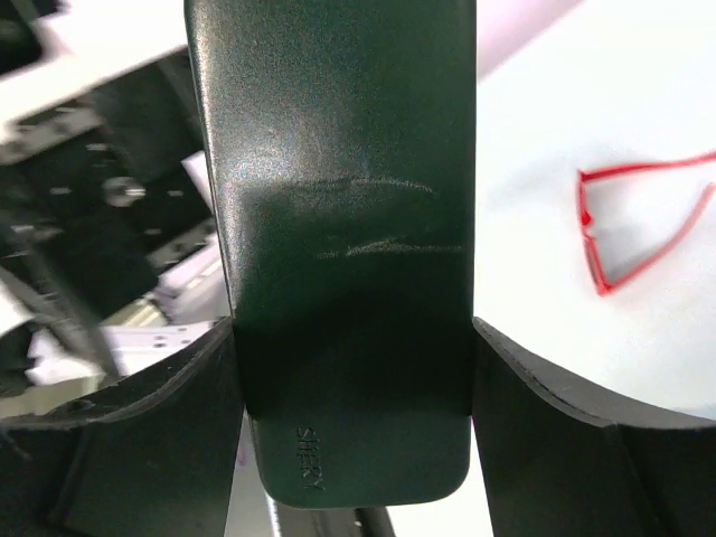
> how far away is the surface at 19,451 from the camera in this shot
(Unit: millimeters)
46 mm.
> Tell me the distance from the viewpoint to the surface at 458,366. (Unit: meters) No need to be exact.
0.13 m.
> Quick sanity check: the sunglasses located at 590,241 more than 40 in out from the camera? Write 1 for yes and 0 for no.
0
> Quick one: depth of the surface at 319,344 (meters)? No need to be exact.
0.13 m.
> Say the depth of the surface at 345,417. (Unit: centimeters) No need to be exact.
14 cm.
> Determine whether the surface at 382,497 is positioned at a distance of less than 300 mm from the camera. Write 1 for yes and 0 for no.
1
